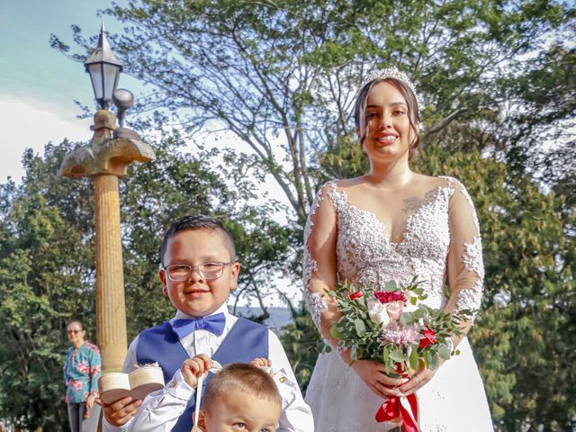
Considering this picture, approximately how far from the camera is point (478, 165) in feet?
44.4

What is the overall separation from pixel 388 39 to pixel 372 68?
4.00 ft

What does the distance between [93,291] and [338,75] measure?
853cm

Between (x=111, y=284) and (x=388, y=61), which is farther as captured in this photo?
(x=388, y=61)

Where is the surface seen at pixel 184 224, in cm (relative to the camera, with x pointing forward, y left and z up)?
(288, 38, -3)

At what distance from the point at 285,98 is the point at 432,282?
14383mm

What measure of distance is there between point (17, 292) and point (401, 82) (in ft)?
57.7

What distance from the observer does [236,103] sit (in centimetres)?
1847

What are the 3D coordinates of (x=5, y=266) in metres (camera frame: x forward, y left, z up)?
(20.08, 7.28, -1.31)

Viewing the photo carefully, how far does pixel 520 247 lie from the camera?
13.3 metres

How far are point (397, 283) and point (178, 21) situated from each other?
1560 centimetres

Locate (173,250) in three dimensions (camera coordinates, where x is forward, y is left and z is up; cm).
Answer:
(283, 42, -13)

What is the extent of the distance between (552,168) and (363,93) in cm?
1408

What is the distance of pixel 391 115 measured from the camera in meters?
3.64

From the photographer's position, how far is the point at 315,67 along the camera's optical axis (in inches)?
625

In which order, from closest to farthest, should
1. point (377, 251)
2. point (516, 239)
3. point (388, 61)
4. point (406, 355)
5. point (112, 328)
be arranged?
point (406, 355), point (377, 251), point (112, 328), point (516, 239), point (388, 61)

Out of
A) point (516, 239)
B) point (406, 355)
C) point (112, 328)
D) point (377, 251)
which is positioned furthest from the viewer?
point (516, 239)

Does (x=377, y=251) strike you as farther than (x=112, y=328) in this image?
No

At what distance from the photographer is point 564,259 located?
537 inches

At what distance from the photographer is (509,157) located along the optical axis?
667 inches

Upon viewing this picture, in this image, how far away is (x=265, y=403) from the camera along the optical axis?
95.4 inches

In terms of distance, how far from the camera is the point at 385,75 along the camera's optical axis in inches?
148

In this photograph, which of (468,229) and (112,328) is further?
(112,328)
